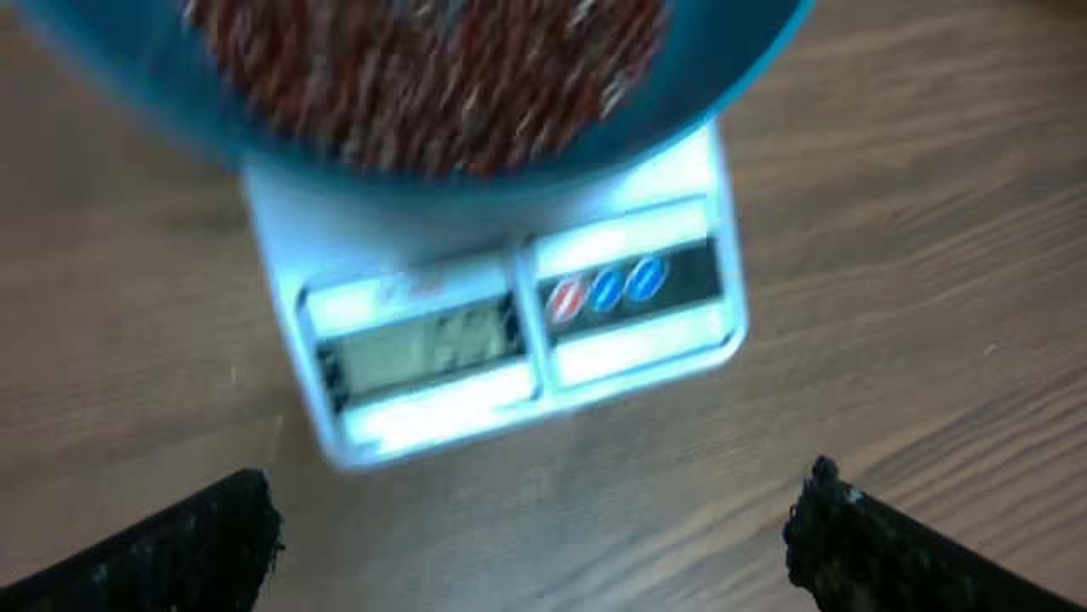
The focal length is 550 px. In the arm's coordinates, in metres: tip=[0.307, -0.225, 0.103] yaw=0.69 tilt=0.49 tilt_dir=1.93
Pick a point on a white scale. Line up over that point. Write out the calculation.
White scale: at (478, 315)
Spot straight below the gripper: (497, 407)
Error right in the picture ≈ -0.007 m
Error up in the picture ≈ 0.031 m
Picture right, in the arm's axes = (cos(yaw), sin(yaw)) = (cos(0.69), sin(0.69)) = (0.771, 0.637)
Picture up, in the arm's axes = (-sin(yaw), cos(yaw)) = (-0.637, 0.771)
Move = error right × picture right + error up × picture up = -0.007 × (0.771, 0.637) + 0.031 × (-0.637, 0.771) = (-0.025, 0.019) m
Goal = tip + move = (0.307, -0.225) + (-0.025, 0.019) = (0.282, -0.206) m
Distance to move = √((-0.025)² + 0.019²) = 0.031 m
Lined up before the move (within 0.02 m)? 0.031 ≥ 0.02, so no
